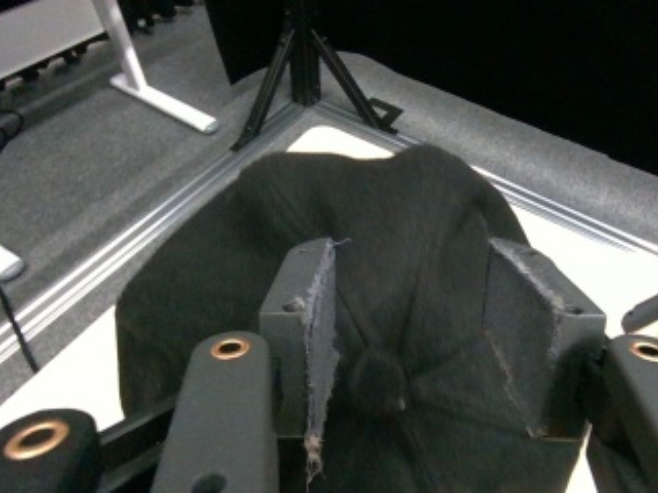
From the viewpoint of this photo, the surface at x=114, y=38 is 5 feet away.
Depth comparison of the surface at x=105, y=58 and the dark tripod at x=297, y=62: the farther is the surface at x=105, y=58.
Of the pair the surface at x=595, y=198 and the surface at x=315, y=101, the one farther out is the surface at x=315, y=101.
The camera's distance to the surface at x=383, y=89 comes out to 6 feet.
The distance from the surface at x=383, y=89 to the surface at x=126, y=138 is 3 feet.
A string stretched from the dark tripod at x=297, y=62 to the surface at x=114, y=38 would measure 2 feet.
The depth at the surface at x=194, y=181 is 5 feet.
The surface at x=126, y=138 has a depth from the camera of 5 feet.
